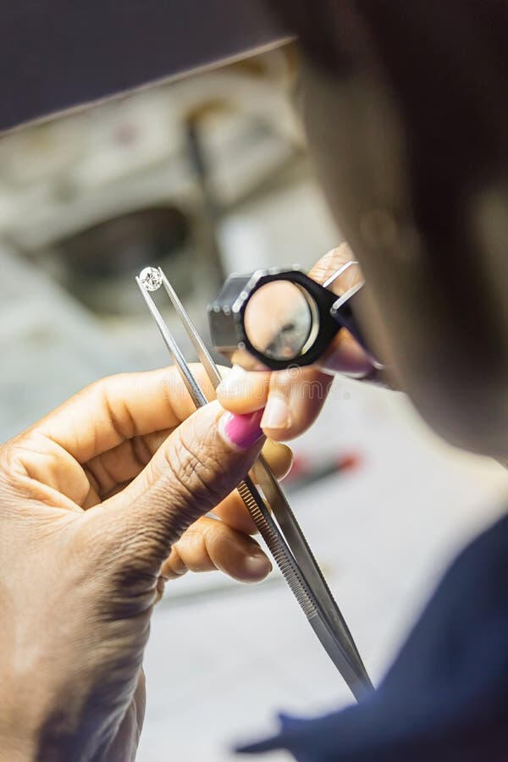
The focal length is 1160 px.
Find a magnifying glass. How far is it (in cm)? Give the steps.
Pixel: (281, 318)
Opposite edges: (210, 322), (354, 315)
Apparent size = √((354 - 210)² + (322 - 315)²) = 144 px
Real size ≈ 4.1 cm
Depth = focal length · real size / apparent size = 1160 · 4.1 / 144 = 33.0 cm
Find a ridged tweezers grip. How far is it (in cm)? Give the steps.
Pixel: (276, 544)
Opposite edges: (242, 482), (313, 615)
Apparent size = √((313 - 242)² + (615 - 482)²) = 151 px
Real size ≈ 4.9 cm
Depth = focal length · real size / apparent size = 1160 · 4.9 / 151 = 37.6 cm
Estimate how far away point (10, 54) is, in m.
0.415
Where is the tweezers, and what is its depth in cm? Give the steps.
Pixel: (274, 515)
Opposite edges: (139, 278), (362, 694)
Apparent size = √((362 - 139)² + (694 - 278)²) = 472 px
Real size ≈ 15.3 cm
Depth = focal length · real size / apparent size = 1160 · 15.3 / 472 = 37.6 cm
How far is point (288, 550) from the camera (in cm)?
37.0
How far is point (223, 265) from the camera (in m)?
0.530
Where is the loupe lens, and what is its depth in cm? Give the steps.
Pixel: (279, 320)
Opposite edges: (276, 280), (282, 359)
Apparent size = √((282 - 276)² + (359 - 280)²) = 79 px
Real size ≈ 2.3 cm
Depth = focal length · real size / apparent size = 1160 · 2.3 / 79 = 33.8 cm
